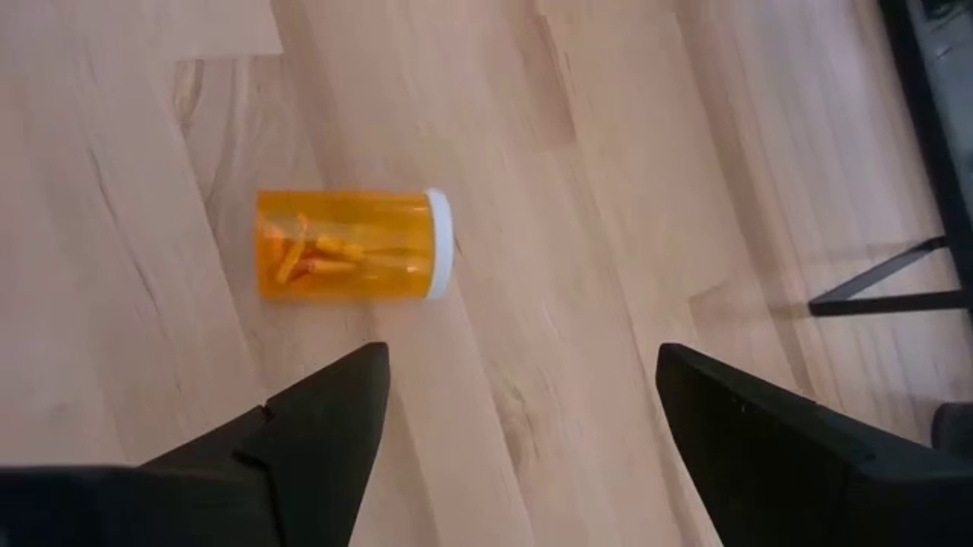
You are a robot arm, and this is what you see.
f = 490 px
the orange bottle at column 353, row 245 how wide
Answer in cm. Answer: roughly 4 centimeters
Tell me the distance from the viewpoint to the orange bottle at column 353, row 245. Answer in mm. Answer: It's about 182 millimeters away.
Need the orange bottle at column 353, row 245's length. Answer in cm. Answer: 7 centimeters end to end.
